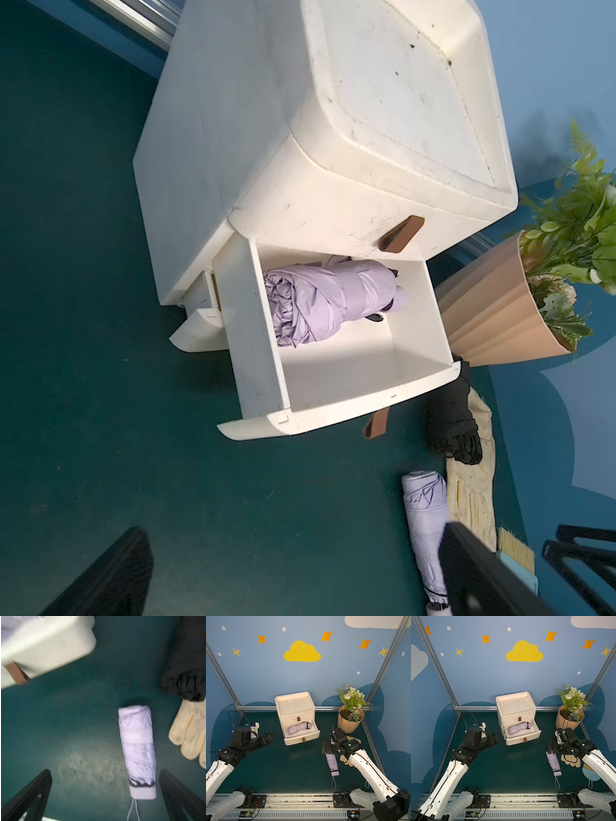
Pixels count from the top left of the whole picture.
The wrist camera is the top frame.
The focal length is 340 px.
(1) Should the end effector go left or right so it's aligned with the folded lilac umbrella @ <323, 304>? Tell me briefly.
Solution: Going by the photo, right.
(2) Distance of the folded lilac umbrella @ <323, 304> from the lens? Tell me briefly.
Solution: About 0.281 meters.
